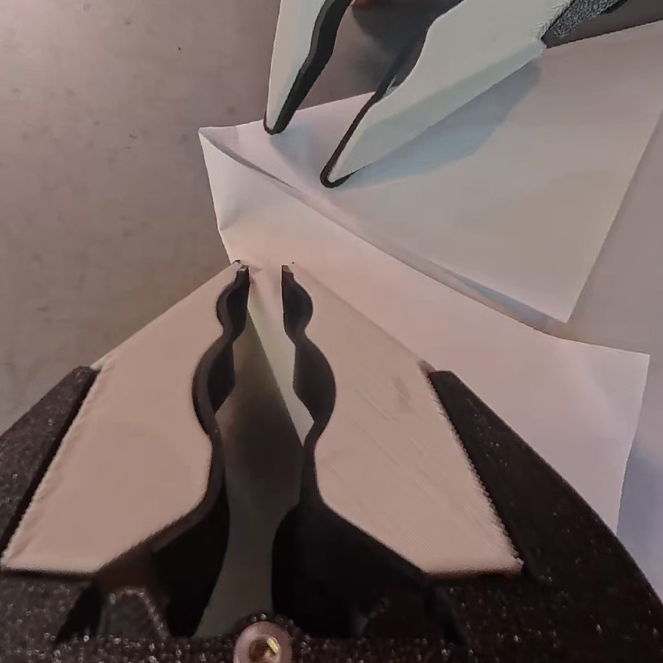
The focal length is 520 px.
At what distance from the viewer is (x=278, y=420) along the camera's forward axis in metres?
0.150

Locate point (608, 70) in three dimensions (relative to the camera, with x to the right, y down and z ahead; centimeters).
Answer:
(9.5, -9.2, 19.3)

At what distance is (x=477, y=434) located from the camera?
8.7 cm

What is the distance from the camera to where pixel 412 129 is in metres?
0.145

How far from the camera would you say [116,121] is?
0.505ft

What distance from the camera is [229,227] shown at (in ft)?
0.513

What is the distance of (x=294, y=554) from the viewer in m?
0.146

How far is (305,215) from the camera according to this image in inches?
6.37

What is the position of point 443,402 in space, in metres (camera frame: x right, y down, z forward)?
(0.019, 0.012, 0.093)

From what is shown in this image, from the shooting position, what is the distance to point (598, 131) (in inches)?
7.42

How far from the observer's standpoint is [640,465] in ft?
0.563

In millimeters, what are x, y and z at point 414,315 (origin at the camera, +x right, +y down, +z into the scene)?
(25, -5, 164)

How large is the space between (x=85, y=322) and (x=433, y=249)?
0.109m
